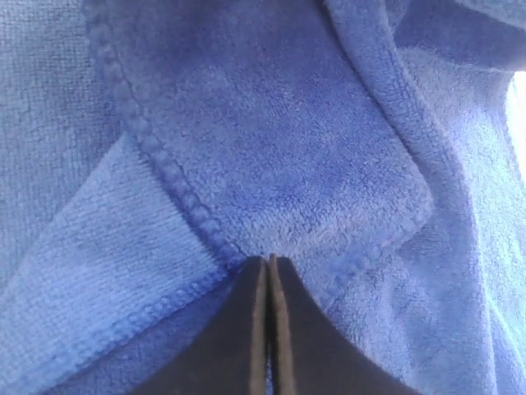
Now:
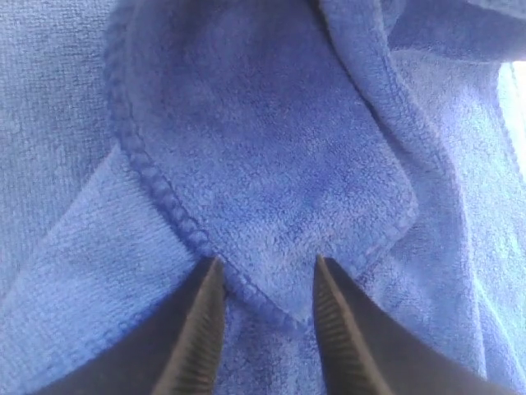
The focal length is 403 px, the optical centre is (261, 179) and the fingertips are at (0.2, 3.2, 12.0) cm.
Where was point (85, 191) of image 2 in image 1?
[96, 173]
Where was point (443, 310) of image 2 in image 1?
[451, 313]
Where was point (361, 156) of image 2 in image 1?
[375, 150]
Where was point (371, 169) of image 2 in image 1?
[387, 162]
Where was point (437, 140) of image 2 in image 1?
[445, 139]
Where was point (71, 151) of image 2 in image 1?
[82, 133]
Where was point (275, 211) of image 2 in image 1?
[290, 199]
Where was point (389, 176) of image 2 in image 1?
[404, 169]
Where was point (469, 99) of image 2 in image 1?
[474, 105]
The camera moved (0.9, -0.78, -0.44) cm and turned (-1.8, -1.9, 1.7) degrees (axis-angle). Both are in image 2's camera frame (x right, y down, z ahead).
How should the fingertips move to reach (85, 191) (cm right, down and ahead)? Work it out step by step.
In image 1: (96, 173)
Lens distortion: small
Without the rotation = (96, 173) rotated by (1.8, 1.9, -1.7) degrees = (111, 165)
Parallax in x = 111 - 85 = 26 px
Pixels from centre = 111 - 261 = -150 px
Depth = (focal length · move right - pixels from centre · move ahead) / parallax = (403 · 0.9 - (-150) · (-0.44)) / 26 = (362.7 - 66) / 26 = 296.7 / 26 = 11.4 cm
Right of the camera = (x - centre x) · depth / focal length = (85 - 261) · 11.4 / 403 = -5.0 cm
Down from the camera = (y - centre y) · depth / focal length = (191 - 179) · 11.4 / 403 = 0.3 cm
From the fingertips = (right, down, depth) - fingertips = (-5.0, 0.3, 11.4) - (0.2, 3.2, 12.0) = (-5.2, -2.9, -0.6) cm
If I closed now, would that point be between the fingertips? no
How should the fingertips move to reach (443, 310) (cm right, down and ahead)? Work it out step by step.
In image 1: (451, 313)
Lens distortion: small
Without the rotation = (451, 313) rotated by (1.8, 1.9, -1.7) degrees = (469, 295)
Parallax in x = 469 - 443 = 26 px
Pixels from centre = 469 - 261 = 208 px
Depth = (focal length · move right - pixels from centre · move ahead) / parallax = (403 · 0.9 - 208 · (-0.44)) / 26 = (362.7 - (-91.52)) / 26 = 454.22 / 26 = 17.5 cm
Right of the camera = (x - centre x) · depth / focal length = (443 - 261) · 17.5 / 403 = 7.9 cm
Down from the camera = (y - centre y) · depth / focal length = (310 - 179) · 17.5 / 403 = 5.7 cm
From the fingertips = (right, down, depth) - fingertips = (7.9, 5.7, 17.5) - (0.2, 3.2, 12.0) = (7.7, 2.5, 5.5) cm
If I closed now, would that point be between the fingertips? no
